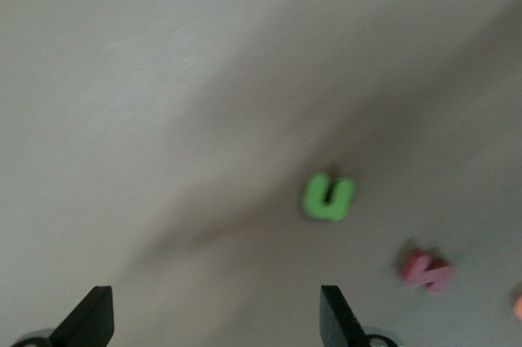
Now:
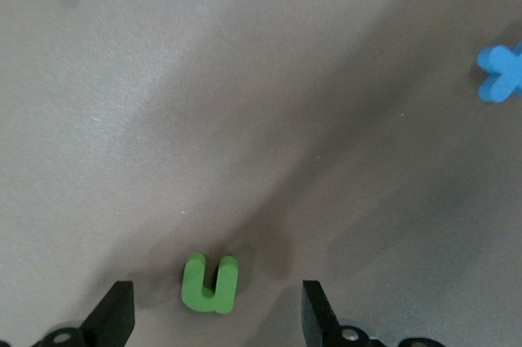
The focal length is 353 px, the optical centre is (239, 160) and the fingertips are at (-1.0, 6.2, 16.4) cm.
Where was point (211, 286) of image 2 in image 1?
[326, 199]
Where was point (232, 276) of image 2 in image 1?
[346, 192]
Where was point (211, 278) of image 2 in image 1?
[328, 192]
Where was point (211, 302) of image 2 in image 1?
[326, 210]
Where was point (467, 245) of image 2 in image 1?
out of view
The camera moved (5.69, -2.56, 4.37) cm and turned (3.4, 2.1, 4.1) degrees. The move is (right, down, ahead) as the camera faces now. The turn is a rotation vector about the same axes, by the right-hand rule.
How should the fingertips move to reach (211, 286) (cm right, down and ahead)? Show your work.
In image 1: (326, 199)
Lens distortion: small
Corrected for the turn = (326, 199) rotated by (-3.4, -2.1, -4.1) degrees = (316, 214)
Parallax in x = 316 - 211 = 105 px
Pixels from centre = 316 - 239 = 77 px
Depth = (focal length * move right - pixels from centre * move ahead) / parallax = (353 * 5.69 - 77 * 4.37) / 105 = (2008.57 - 336.49) / 105 = 1672.08 / 105 = 15.9 cm
Right of the camera = (x - centre x) * depth / focal length = (211 - 239) * 15.9 / 353 = -1.3 cm
Down from the camera = (y - centre y) * depth / focal length = (286 - 160) * 15.9 / 353 = 5.7 cm
From the fingertips = (right, down, depth) - fingertips = (-1.3, 5.7, 15.9) - (-1.0, 6.2, 16.4) = (-0.3, -0.5, -0.5) cm
Is that point where the fingertips would close? yes
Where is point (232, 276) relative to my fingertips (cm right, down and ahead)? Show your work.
In image 1: (346, 192)
Lens distortion: small
Corrected for the turn = (346, 192) rotated by (-3.4, -2.1, -4.1) degrees = (335, 206)
Parallax in x = 335 - 232 = 103 px
Pixels from centre = 335 - 239 = 96 px
Depth = (focal length * move right - pixels from centre * move ahead) / parallax = (353 * 5.69 - 96 * 4.37) / 103 = (2008.57 - 419.52) / 103 = 1589.05 / 103 = 15.4 cm
Right of the camera = (x - centre x) * depth / focal length = (232 - 239) * 15.4 / 353 = -0.3 cm
Down from the camera = (y - centre y) * depth / focal length = (276 - 160) * 15.4 / 353 = 5.1 cm
From the fingertips = (right, down, depth) - fingertips = (-0.3, 5.1, 15.4) - (-1.0, 6.2, 16.4) = (0.7, -1.1, -1.0) cm
Is that point where the fingertips would close? maybe
